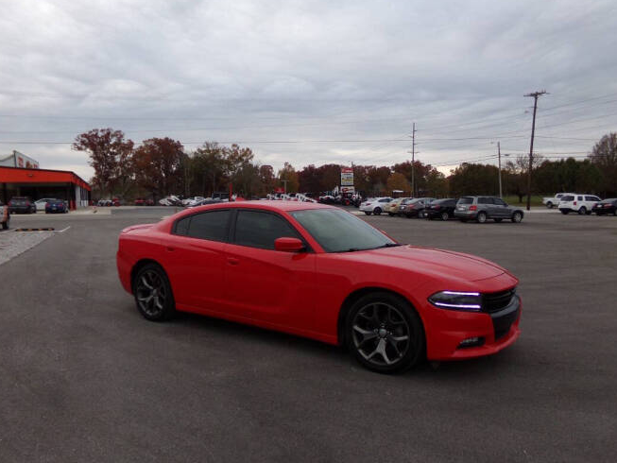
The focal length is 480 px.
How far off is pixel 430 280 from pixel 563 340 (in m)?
2.26

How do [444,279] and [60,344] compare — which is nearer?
[444,279]

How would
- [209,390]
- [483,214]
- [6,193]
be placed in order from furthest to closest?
1. [6,193]
2. [483,214]
3. [209,390]

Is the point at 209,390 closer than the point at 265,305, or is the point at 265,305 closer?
the point at 209,390

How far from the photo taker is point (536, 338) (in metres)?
5.38

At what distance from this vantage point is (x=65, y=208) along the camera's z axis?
49689 mm

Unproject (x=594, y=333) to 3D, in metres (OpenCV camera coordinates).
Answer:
(3.26, 1.16, 5.62)

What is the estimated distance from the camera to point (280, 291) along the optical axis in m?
4.71

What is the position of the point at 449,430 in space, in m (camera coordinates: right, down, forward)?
(0.94, 1.34, 3.26)

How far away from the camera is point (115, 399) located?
3668 mm

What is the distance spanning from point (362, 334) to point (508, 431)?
1415 millimetres

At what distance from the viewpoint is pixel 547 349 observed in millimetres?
5014

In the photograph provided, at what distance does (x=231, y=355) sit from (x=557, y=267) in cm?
872

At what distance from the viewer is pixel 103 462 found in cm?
279

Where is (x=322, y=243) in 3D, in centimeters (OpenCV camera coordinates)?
(14, 12, 478)

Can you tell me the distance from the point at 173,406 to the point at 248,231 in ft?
7.00

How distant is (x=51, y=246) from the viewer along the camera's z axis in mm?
15410

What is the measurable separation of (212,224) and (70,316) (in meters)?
2.45

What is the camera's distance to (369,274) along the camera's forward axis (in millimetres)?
4261

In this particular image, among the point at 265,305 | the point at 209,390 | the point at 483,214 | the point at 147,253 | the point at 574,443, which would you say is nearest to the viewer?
the point at 574,443

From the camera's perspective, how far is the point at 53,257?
40.4 feet

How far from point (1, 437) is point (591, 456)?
12.2 ft

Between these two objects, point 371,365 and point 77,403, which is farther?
point 371,365
